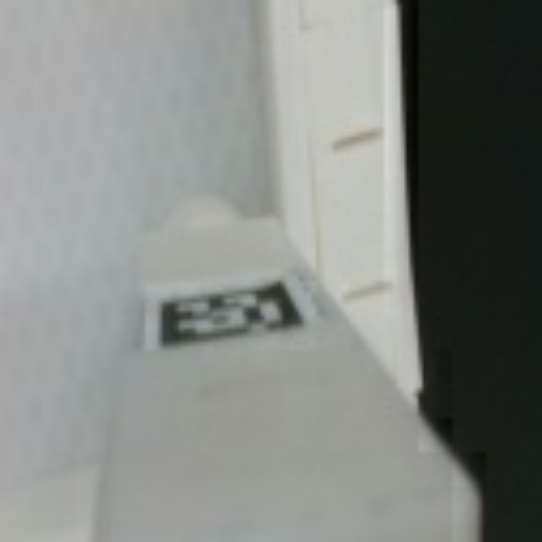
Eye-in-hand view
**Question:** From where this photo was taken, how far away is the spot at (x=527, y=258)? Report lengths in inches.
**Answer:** about 7.7 inches

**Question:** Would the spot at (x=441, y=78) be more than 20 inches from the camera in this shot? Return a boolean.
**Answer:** false

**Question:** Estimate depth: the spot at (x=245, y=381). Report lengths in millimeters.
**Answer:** about 80 millimeters

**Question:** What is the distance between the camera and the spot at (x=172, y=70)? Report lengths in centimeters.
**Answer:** about 17.4 centimeters

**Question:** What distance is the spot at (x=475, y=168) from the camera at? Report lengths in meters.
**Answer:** about 0.190 meters

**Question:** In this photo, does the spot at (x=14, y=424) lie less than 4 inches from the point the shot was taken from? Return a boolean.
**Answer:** false

